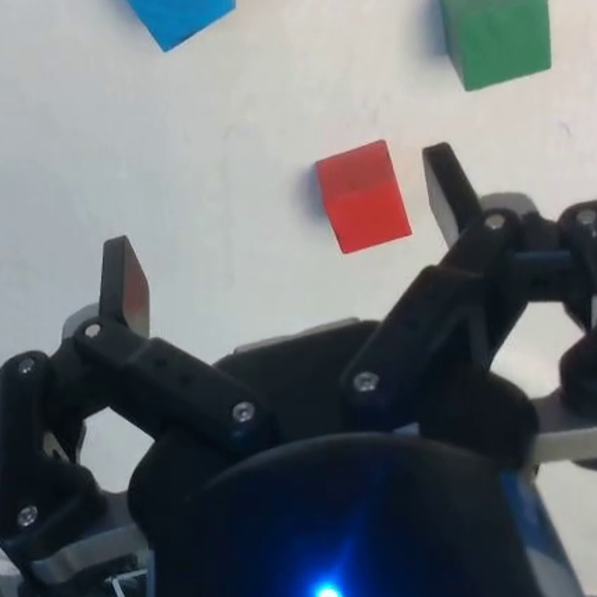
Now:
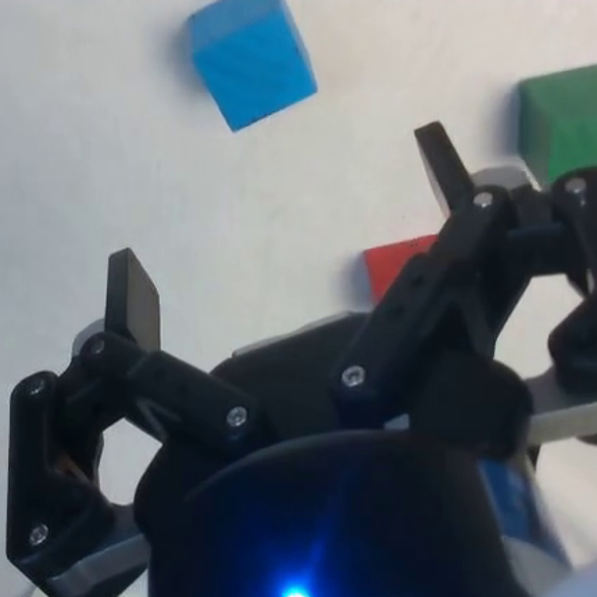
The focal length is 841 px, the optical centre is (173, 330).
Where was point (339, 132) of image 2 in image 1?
[276, 48]
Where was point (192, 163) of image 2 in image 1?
[145, 88]
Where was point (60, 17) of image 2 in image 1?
out of view
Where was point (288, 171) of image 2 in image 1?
[234, 89]
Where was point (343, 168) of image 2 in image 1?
[285, 83]
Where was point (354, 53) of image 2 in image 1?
out of view
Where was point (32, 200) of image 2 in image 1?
[7, 135]
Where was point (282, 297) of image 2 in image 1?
[246, 212]
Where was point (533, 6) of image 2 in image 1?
out of view
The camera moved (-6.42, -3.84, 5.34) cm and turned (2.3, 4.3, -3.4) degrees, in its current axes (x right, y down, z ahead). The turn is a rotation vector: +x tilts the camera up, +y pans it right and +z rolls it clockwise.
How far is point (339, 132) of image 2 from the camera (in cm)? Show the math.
Same point in image 1: (276, 48)
Lens distortion: small
Corrected for the turn = (276, 48) rotated by (-2.3, -4.3, 3.4) degrees = (227, 91)
Parallax in x = 227 − 339 = -112 px
Pixels from centre = 227 − 173 = 54 px
Depth = (focal length × move right − pixels from centre × move ahead) ÷ parallax = (841 × (-6.42) − 54 × 5.34) ÷ (-112) = (-5399.22 − 288.36) ÷ (-112) = -5687.58 ÷ (-112) = 50.8 cm
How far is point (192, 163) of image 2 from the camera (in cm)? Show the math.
Same point in image 1: (145, 88)
Lens distortion: small
Corrected for the turn = (145, 88) rotated by (-2.3, -4.3, 3.4) degrees = (96, 120)
Parallax in x = 96 − 192 = -96 px
Pixels from centre = 96 − 173 = -77 px
Depth = (focal length × move right − pixels from centre × move ahead) ÷ parallax = (841 × (-6.42) − (-77) × 5.34) ÷ (-96) = (-5399.22 − (-411.18)) ÷ (-96) = -4988.04 ÷ (-96) = 52.0 cm
